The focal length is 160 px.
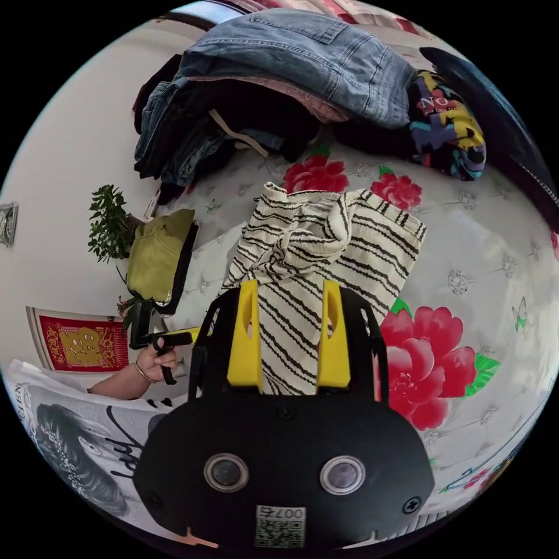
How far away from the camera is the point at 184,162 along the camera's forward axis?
391 mm

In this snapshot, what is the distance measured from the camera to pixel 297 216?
0.838 ft

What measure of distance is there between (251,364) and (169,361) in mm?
286

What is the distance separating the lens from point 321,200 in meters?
0.239

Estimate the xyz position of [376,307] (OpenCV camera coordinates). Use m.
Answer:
(0.116, 0.028, 0.177)

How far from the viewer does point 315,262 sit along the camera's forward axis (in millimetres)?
210

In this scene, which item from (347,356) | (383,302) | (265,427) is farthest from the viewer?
(383,302)

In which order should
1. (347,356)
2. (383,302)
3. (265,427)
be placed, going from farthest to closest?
(383,302), (347,356), (265,427)

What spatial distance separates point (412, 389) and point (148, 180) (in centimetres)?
144.6

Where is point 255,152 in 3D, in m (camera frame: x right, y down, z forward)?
(-0.072, -0.370, 0.369)

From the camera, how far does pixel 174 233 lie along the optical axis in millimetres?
366

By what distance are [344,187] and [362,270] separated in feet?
0.482

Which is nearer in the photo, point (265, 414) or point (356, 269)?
point (265, 414)

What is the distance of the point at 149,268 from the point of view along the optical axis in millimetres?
357

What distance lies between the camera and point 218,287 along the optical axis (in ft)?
1.161

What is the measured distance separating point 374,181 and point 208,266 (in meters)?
0.397

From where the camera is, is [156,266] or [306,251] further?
[156,266]

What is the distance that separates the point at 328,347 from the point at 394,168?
290 millimetres

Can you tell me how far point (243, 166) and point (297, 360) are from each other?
491 millimetres

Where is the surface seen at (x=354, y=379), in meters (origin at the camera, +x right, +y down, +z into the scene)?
(0.030, 0.039, 0.057)

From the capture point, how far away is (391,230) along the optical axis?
17.8 centimetres

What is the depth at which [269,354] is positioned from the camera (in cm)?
23.9

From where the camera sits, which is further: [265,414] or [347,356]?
[347,356]
